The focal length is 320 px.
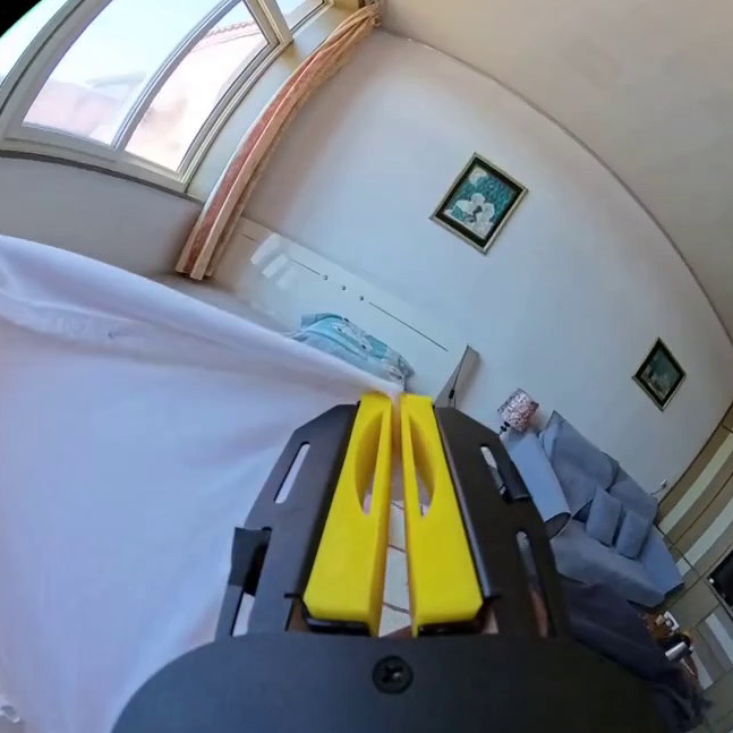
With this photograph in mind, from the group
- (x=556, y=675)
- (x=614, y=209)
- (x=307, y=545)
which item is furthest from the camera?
(x=614, y=209)

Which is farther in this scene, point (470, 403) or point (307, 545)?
point (470, 403)

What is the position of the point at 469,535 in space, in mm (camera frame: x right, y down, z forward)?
(24, 39, 64)

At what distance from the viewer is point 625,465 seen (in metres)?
2.031

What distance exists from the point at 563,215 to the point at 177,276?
2.535 meters

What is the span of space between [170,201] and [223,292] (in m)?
0.702

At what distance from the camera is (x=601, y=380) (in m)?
2.001

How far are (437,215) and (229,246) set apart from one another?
4.475ft

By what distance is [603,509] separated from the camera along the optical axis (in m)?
1.831

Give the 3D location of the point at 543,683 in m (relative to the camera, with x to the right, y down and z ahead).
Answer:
(0.029, 0.050, 0.029)

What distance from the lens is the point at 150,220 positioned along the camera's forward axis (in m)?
1.345

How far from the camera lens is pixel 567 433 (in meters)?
1.938

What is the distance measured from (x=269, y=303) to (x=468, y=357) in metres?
1.356

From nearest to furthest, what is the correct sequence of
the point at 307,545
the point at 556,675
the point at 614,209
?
the point at 556,675 → the point at 307,545 → the point at 614,209

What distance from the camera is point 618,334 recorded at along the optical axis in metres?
1.946

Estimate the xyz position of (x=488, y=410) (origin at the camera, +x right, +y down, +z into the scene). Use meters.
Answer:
(0.858, 0.289, 2.107)

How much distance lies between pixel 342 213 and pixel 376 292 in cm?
57.1

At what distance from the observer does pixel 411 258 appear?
200.9 cm

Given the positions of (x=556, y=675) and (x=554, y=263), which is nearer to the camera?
(x=556, y=675)

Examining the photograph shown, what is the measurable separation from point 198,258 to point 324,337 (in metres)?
0.940

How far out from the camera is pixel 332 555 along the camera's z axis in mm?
62

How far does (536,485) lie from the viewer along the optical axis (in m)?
1.562
